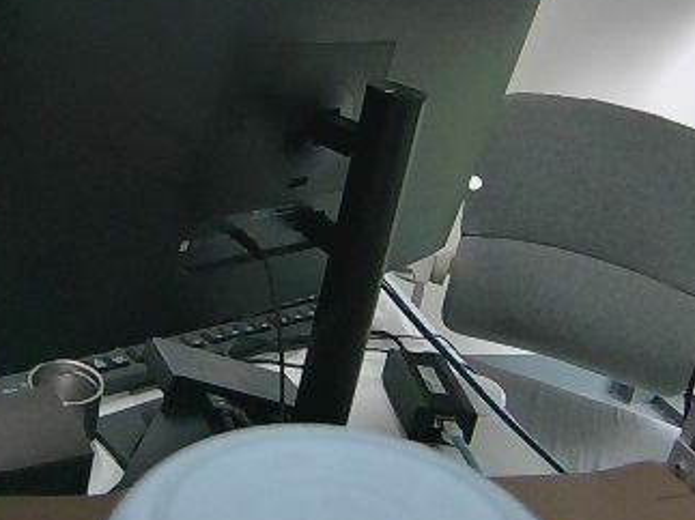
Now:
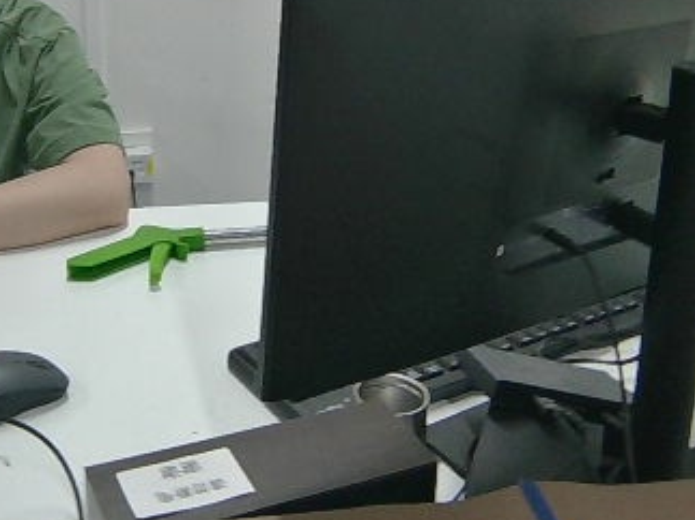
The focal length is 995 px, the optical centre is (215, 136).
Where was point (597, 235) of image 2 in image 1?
[286, 240]
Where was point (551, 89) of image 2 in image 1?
[251, 90]
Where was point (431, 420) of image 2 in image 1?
[105, 411]
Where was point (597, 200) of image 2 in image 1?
[288, 206]
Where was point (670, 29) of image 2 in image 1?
[374, 48]
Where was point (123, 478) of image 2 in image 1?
out of view
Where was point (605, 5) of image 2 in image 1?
[313, 14]
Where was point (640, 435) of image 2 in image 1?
hidden
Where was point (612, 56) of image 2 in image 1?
[314, 66]
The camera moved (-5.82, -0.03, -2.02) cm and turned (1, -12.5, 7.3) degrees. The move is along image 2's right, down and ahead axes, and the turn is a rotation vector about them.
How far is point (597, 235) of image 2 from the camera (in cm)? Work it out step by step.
Same point in image 1: (286, 240)
Lens distortion: small
Corrected for the turn = (286, 240) rotated by (-1, 12.5, -7.3) degrees = (526, 238)
Shift in x = 526 - 597 = -71 px
Pixels from centre = 526 - 215 = 311 px
Depth = (focal length * move right - pixels from centre * move ahead) / shift = (995 * (-5.82) - 311 * (-2.02)) / (-71) = (-5790.9 - (-628.22)) / (-71) = -5162.68 / (-71) = 72.7 cm
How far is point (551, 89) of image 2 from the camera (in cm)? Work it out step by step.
Same point in image 1: (251, 90)
Lens distortion: small
Corrected for the turn = (251, 90) rotated by (-1, 12.5, -7.3) degrees = (468, 88)
Shift in x = 468 - 551 = -83 px
Pixels from centre = 468 - 215 = 253 px
Depth = (focal length * move right - pixels from centre * move ahead) / shift = (995 * (-5.82) - 253 * (-2.02)) / (-83) = (-5790.9 - (-511.06)) / (-83) = -5279.84 / (-83) = 63.6 cm
